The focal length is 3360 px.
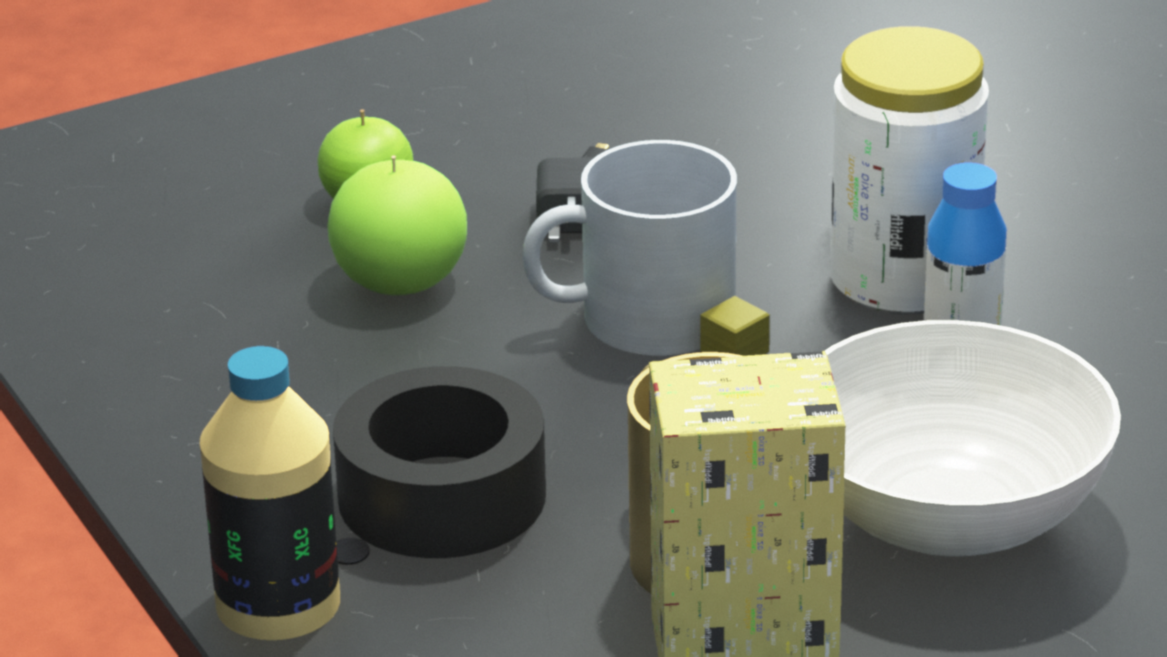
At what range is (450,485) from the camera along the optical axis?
177.0 centimetres

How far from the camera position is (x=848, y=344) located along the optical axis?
1.844 meters

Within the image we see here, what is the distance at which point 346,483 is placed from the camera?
1.802 meters

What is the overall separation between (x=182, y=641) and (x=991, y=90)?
2.428 ft

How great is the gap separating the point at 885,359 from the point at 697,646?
25.6 cm

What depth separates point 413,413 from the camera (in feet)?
6.085

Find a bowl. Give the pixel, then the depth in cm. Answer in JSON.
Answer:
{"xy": [967, 434], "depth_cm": 186.0}

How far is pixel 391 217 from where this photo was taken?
6.465 feet

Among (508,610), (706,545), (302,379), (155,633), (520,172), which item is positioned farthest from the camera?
(155,633)

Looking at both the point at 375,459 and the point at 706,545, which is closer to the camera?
the point at 706,545

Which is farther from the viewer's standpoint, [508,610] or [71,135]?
[71,135]

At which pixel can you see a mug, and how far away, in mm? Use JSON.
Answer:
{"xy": [645, 255], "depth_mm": 1922}

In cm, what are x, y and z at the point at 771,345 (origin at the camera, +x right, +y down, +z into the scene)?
(11.0, 1.0, 196.5)

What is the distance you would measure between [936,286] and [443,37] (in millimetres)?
510

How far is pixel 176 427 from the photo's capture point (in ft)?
6.247

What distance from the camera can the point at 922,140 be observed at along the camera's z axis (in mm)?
1920

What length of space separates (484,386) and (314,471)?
175mm

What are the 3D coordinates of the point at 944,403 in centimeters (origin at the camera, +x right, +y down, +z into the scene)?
(20.0, 4.2, 186.6)

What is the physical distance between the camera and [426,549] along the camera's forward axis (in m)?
1.792
